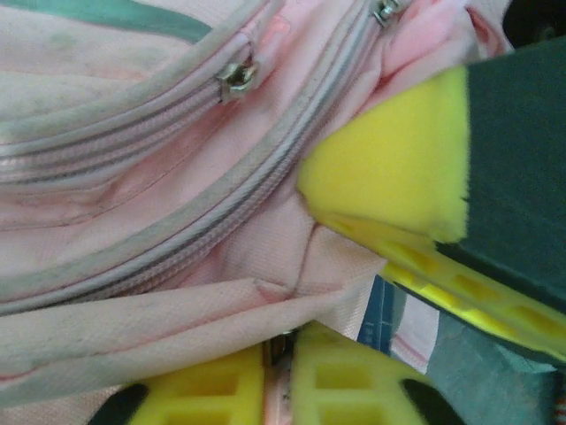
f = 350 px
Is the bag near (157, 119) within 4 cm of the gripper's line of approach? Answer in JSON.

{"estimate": false}

